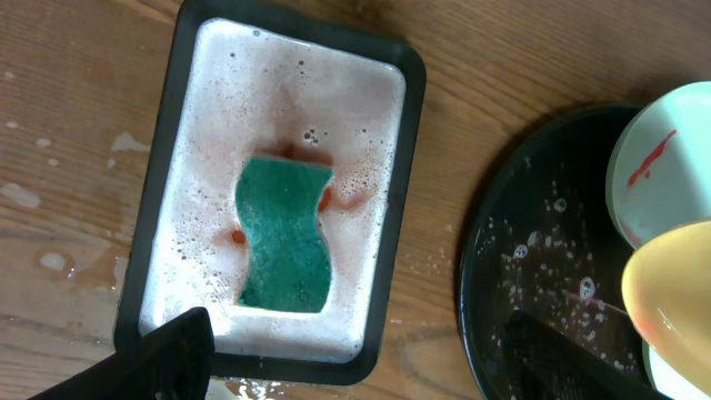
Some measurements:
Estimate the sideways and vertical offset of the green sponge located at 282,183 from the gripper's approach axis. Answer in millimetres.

left by 58 millimetres, down by 38 millimetres

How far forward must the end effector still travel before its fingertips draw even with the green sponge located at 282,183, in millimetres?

~183 millimetres

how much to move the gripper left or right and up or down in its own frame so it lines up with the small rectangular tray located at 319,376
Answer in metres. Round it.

left by 0.03 metres, down by 0.18 metres

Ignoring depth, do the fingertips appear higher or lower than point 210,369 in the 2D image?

higher

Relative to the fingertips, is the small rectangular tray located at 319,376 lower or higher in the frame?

lower

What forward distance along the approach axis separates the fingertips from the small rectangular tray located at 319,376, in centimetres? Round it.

~12 centimetres

